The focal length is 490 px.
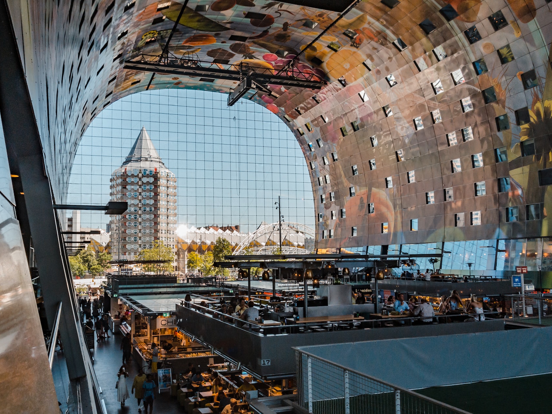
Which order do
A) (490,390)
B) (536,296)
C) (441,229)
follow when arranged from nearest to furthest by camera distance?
1. (490,390)
2. (536,296)
3. (441,229)

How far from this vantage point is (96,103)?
35.3 m

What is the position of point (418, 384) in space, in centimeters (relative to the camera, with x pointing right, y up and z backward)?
(278, -347, -960)

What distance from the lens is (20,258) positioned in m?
1.45

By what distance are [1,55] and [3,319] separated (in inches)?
89.9

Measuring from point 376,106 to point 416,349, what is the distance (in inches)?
1177

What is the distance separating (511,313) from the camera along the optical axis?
1932 cm

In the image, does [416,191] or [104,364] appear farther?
[416,191]

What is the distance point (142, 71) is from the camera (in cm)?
3752

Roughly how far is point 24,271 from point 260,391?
14413 mm

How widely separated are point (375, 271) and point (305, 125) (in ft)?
110

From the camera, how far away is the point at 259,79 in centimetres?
3559

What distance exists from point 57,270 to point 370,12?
2714cm

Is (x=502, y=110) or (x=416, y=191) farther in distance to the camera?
(x=416, y=191)

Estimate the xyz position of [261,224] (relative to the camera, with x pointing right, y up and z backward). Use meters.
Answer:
(-1.96, -2.31, -66.56)

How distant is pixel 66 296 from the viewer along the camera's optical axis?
194 inches

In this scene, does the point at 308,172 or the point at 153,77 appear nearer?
the point at 153,77

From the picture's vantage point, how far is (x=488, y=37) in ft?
89.7

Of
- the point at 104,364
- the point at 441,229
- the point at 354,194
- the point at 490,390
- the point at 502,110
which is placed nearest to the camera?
the point at 490,390

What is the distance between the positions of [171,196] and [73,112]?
55.9 m

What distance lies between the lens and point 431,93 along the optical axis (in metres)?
32.6

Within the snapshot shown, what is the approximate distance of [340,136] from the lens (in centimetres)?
4318

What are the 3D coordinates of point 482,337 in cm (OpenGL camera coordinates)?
(447, -281, -1063)
